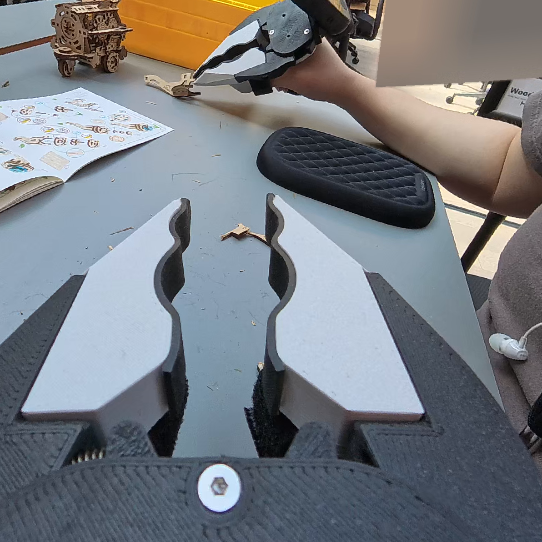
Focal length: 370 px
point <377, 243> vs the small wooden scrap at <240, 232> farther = point <377, 243>
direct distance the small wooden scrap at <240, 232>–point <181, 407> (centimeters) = 14
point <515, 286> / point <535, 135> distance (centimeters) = 18
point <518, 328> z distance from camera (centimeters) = 29
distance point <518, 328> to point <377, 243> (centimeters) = 11
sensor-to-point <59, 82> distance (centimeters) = 40
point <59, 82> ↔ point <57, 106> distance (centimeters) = 8
